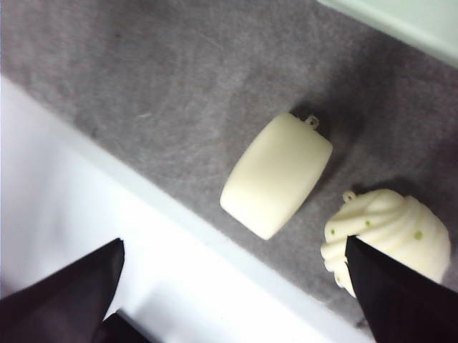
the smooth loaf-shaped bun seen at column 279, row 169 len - 2.6 inches
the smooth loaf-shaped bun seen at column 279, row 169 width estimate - 1.4 inches
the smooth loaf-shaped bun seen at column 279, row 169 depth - 5.9 inches
